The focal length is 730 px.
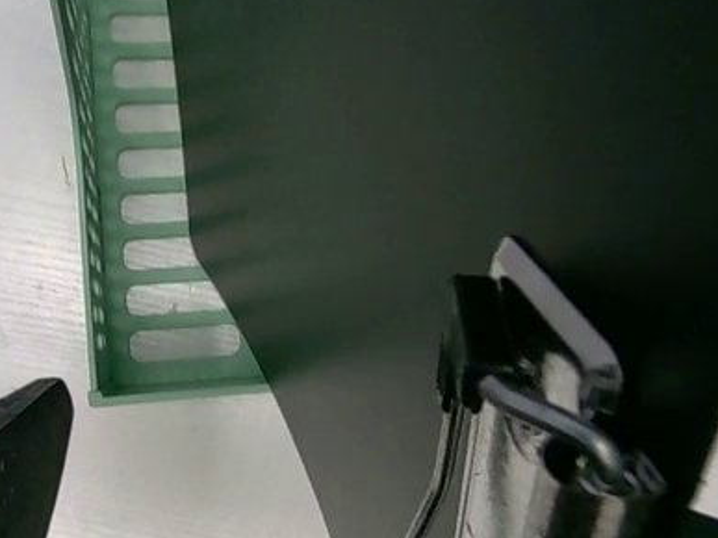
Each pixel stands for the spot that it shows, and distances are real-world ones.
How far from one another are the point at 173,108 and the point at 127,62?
0.032 metres

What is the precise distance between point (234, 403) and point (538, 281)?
31.0cm

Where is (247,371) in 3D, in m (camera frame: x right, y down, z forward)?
(-0.058, 0.053, 0.369)

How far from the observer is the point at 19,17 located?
1.185ft

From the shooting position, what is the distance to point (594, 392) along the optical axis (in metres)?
0.071

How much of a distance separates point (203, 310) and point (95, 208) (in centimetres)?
7.5

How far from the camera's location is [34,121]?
358mm

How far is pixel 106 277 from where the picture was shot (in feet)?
1.151

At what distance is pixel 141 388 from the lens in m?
0.345

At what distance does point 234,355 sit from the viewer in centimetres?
36.9

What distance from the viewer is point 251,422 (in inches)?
14.80

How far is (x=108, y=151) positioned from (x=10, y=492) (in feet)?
0.885

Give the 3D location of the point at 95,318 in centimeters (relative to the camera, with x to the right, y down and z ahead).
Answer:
(-12.2, 2.3, 32.3)

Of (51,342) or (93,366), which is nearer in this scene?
(93,366)

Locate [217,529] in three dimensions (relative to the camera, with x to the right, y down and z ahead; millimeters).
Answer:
(-74, 136, 366)

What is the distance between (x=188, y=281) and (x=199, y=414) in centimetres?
7.0

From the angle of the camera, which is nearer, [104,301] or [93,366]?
[93,366]

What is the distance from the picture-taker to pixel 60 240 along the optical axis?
1.168ft

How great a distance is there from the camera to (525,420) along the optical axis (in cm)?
7.3

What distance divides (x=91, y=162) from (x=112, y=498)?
16.9cm
